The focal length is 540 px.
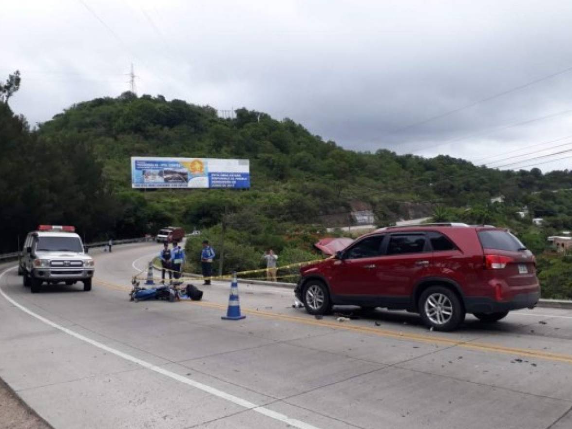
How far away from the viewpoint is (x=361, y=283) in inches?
425

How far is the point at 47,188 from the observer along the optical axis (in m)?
39.7

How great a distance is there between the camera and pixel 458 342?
8790mm

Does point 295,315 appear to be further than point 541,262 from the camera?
No

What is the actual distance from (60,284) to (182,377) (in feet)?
53.7

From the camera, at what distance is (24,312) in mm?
13307

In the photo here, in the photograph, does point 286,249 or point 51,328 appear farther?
point 286,249

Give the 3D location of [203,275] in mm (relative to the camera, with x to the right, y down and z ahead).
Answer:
(-3119, 2314, 20609)

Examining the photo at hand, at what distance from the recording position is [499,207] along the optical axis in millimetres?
67672

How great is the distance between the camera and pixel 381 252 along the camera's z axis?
10.7 metres

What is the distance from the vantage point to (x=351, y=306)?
42.0 feet

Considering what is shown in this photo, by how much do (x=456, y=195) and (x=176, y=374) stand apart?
2915 inches

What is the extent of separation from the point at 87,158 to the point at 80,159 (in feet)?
3.80

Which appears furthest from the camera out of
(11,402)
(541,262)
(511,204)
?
(511,204)

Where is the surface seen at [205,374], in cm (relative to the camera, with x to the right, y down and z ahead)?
(-105, 210, 712)

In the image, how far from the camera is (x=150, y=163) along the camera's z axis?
75.8 m

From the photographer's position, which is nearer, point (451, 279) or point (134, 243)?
point (451, 279)

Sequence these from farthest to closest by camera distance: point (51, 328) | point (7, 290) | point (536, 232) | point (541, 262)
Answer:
point (536, 232) → point (541, 262) → point (7, 290) → point (51, 328)

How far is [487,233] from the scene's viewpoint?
9686 millimetres

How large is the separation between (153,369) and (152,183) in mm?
71024

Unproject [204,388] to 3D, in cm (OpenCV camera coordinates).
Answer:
(-97, 208, 646)

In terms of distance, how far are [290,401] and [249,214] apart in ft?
133

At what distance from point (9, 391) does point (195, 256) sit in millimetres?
25588
